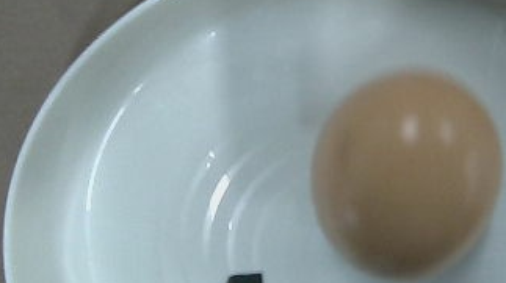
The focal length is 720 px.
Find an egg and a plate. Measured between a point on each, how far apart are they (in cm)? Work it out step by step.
Egg: pixel (409, 169), depth: about 18.4 cm
Plate: pixel (130, 172), depth: about 19.2 cm
Offset across the image: about 7.3 cm
Depth offset = 19.2 - 18.4 = 0.8 cm
Distance = sqrt(offset across the image^2 + depth offset^2) = sqrt(7.3^2 + 0.8^2) = 7.3 cm
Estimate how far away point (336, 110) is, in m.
0.19
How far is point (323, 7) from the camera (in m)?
0.17
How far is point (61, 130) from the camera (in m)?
0.18
